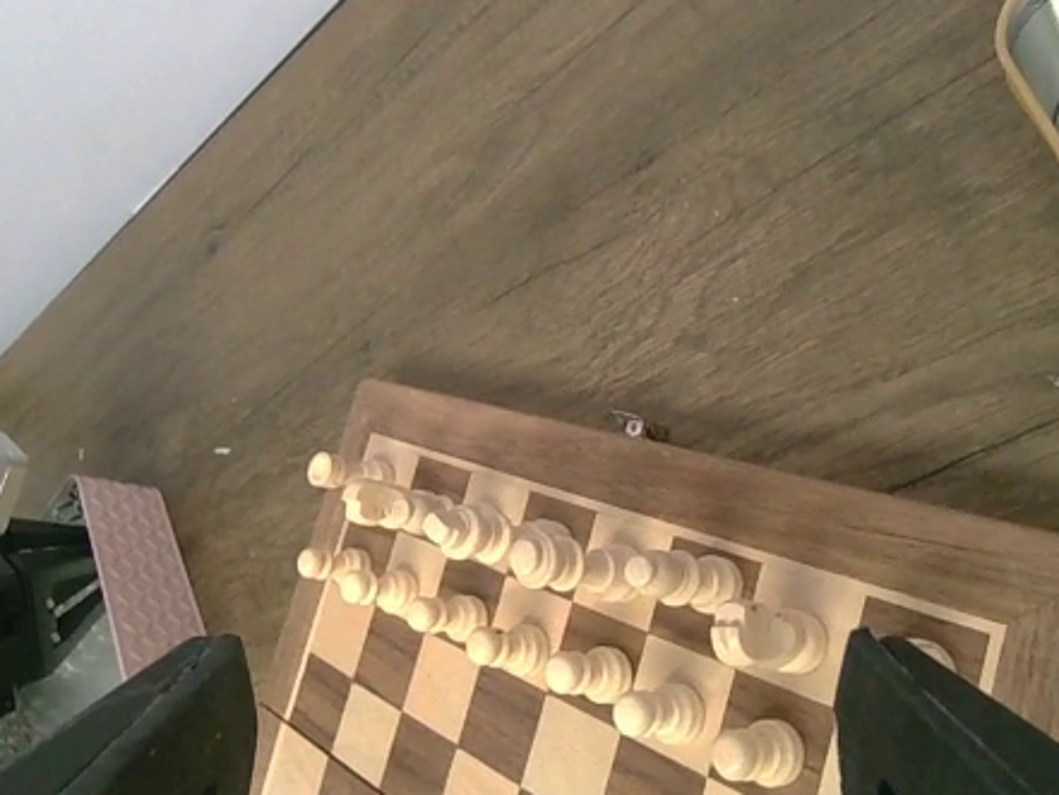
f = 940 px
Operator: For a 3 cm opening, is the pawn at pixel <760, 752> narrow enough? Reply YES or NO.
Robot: YES
